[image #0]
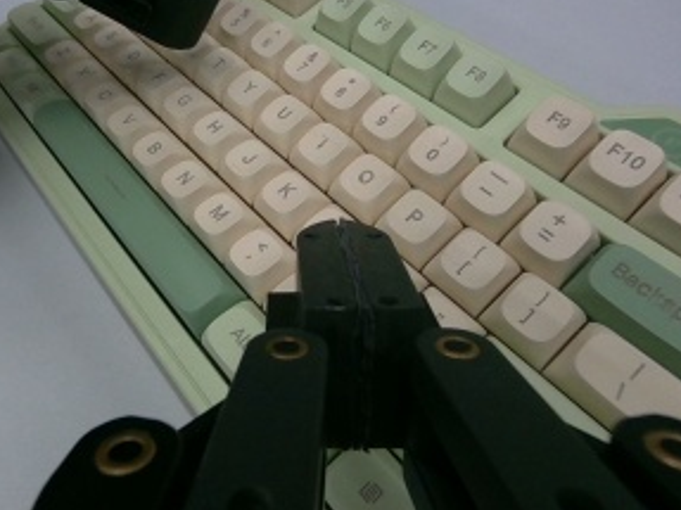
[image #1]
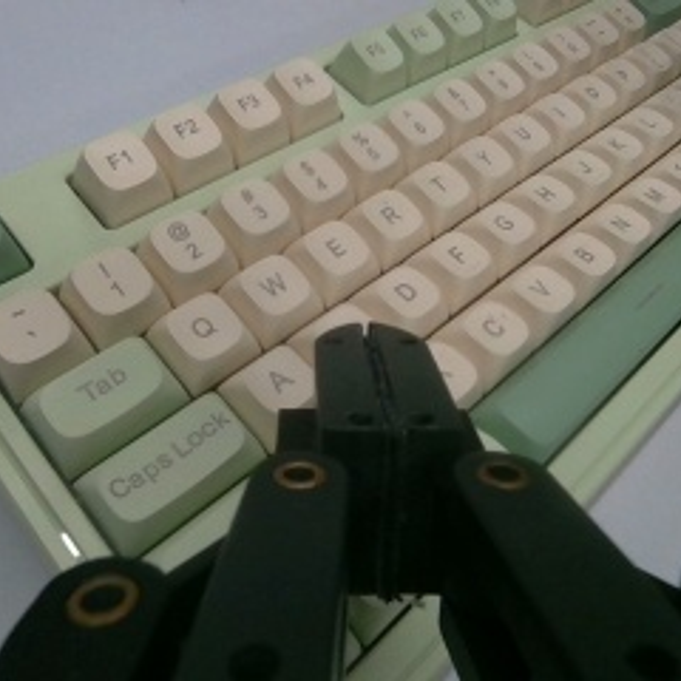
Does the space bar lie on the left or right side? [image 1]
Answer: right
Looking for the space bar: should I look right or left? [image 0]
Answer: left
